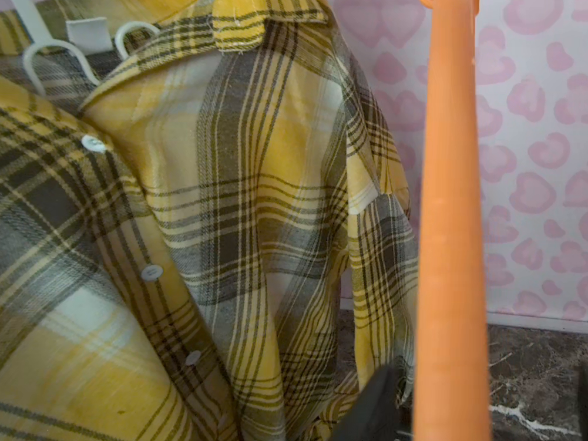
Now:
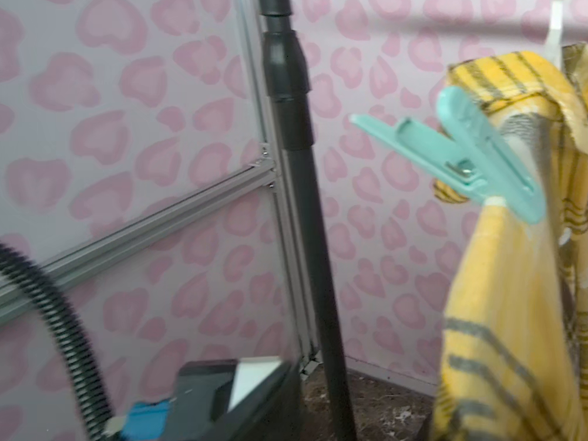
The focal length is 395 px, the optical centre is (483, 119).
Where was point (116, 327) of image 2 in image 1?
out of view
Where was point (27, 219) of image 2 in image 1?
out of view
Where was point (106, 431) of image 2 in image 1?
out of view
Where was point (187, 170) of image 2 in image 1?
out of view
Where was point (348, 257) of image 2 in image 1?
hidden
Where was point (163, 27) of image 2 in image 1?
out of view
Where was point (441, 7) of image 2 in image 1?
out of view
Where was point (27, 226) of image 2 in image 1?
out of view
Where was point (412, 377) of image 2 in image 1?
on the gripper
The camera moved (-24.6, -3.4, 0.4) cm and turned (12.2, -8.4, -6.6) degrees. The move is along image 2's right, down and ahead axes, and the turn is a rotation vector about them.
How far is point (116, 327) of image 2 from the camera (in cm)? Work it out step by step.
Match in image 1: out of view, so can't triangulate
Depth ~ 52.0 cm
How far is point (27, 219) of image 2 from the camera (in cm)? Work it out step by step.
Match in image 1: out of view, so can't triangulate
Depth ~ 43.4 cm
